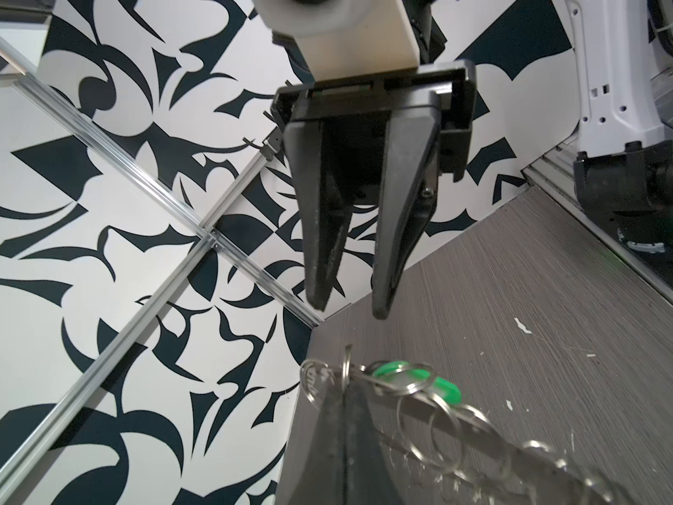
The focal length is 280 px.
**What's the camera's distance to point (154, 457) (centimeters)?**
About 52.0 cm.

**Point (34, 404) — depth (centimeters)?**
Its depth is about 44.5 cm.

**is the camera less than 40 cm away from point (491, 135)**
no

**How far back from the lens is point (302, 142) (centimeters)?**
Close to 13.3 cm.

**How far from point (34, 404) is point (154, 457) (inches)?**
About 7.8 in, straight-line.

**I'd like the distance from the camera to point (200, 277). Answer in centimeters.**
It's 75.9 cm away.

